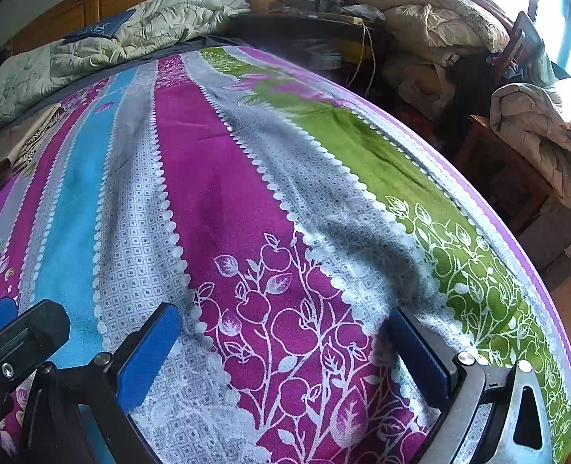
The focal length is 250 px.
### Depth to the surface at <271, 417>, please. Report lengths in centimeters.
7.3 centimeters

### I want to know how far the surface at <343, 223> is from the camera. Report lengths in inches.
4.9 inches

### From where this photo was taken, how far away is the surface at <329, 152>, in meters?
0.162 meters

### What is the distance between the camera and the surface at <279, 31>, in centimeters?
74.6 centimeters

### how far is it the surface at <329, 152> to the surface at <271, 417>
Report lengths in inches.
6.2 inches

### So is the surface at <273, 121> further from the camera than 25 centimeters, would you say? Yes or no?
no

